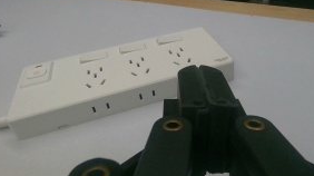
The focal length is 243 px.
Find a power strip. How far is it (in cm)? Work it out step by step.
Pixel: (119, 79)
Edges: (10, 107), (221, 48)
Apparent size = sqrt((221 - 10)^2 + (107 - 48)^2) = 219 px
True size: about 21.2 cm
Depth = focal length * true size / apparent size = 243 * 21.2 / 219 = 23.5 cm
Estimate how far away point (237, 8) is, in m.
0.453
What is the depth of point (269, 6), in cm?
45.6
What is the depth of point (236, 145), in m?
0.070
